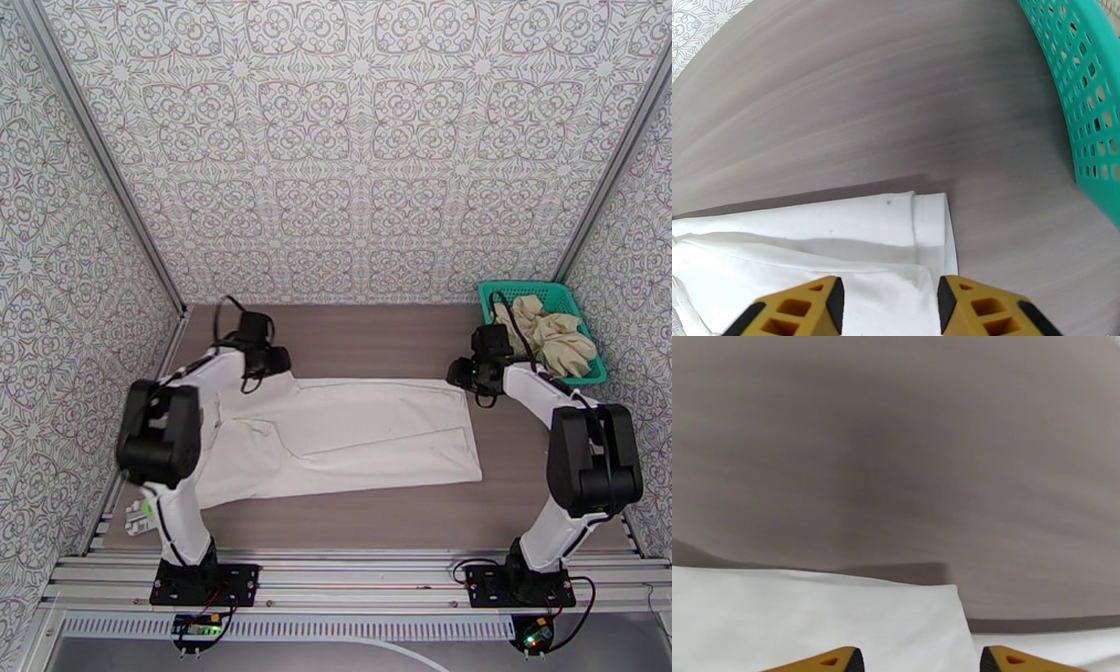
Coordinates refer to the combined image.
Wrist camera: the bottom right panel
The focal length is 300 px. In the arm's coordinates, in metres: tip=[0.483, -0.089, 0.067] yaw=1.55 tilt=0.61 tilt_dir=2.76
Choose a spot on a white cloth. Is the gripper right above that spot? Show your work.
White cloth: pixel (798, 630)
Going straight down, the gripper lands at: (891, 628)
Gap right in the picture ≈ -0.047 m
Gap up in the picture ≈ -0.001 m
Picture right, in the arm's axes = (cos(yaw), sin(yaw)) = (cos(1.55), sin(1.55)) = (0.021, 1.000)
Picture up, in the arm's axes = (-sin(yaw), cos(yaw)) = (-1.000, 0.021)
Move = gap right × picture right + gap up × picture up = -0.047 × (0.021, 1.000) + (-0.001) × (-1.000, 0.021) = (0.000, -0.047) m
New position = tip + move = (0.483, -0.089) + (0.000, -0.047) = (0.483, -0.136) m
Distance to move = √(0.000² + (-0.047)²) = 0.047 m
Lined up (within 0.02 m)? 0.047 ≥ 0.02, so no
